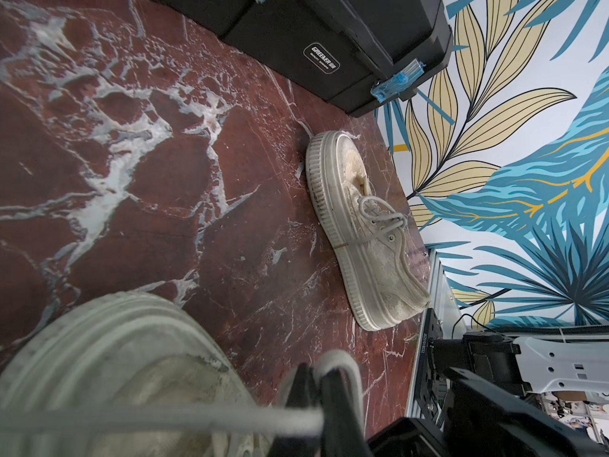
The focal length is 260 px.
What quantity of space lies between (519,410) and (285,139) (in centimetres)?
29.0

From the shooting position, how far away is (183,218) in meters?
0.19

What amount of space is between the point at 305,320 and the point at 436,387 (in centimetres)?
34.1

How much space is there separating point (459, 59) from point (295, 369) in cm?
62.5

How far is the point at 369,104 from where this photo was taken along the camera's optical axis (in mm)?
433

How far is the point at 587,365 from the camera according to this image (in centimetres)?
30.8

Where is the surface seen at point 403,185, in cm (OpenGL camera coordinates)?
(27.1, 11.0, -68.5)

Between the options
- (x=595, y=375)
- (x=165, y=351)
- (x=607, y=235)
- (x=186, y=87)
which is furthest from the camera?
(x=607, y=235)

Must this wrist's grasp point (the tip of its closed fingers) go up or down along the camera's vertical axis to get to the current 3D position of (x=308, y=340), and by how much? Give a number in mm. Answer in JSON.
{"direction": "down", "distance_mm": 55}

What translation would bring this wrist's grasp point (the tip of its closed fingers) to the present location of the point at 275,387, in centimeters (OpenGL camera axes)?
(-2.9, -7.6, -12.2)

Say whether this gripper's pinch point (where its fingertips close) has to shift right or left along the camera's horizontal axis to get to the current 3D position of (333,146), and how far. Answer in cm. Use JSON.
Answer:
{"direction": "right", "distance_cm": 3.0}

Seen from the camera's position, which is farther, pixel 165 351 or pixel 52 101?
pixel 52 101

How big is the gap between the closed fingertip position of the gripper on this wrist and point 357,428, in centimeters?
3.3

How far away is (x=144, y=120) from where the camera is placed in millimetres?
187

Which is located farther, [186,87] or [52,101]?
[186,87]

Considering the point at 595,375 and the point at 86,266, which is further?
the point at 595,375

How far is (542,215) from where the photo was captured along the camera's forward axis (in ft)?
1.82

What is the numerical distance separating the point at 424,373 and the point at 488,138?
479 mm

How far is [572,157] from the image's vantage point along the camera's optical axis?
489 mm

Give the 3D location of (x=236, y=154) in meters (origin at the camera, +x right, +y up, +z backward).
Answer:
(-0.063, 0.066, -0.245)

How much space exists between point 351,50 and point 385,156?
307mm

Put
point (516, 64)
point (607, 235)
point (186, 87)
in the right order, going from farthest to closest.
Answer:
point (607, 235) → point (516, 64) → point (186, 87)

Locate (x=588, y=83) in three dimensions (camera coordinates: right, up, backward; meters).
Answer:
(0.514, 0.245, -0.437)

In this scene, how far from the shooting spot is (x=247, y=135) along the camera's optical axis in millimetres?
262

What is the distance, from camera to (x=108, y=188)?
0.16m

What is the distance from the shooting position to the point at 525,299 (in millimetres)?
655

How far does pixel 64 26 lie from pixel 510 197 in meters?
0.75
